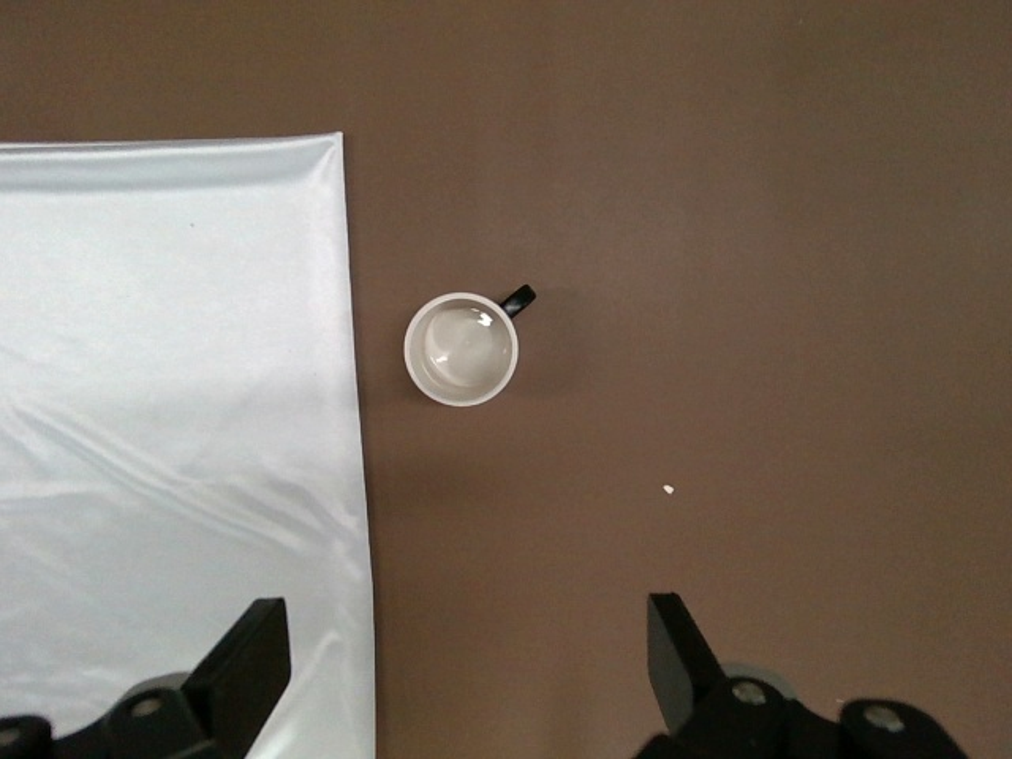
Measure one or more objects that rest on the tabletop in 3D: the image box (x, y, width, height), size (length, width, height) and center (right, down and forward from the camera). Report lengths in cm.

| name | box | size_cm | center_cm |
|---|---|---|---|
| white mug | [403, 285, 133, 121] | [10.9, 10.1, 5.5] | [-3.3, -2.8, 56.5] |

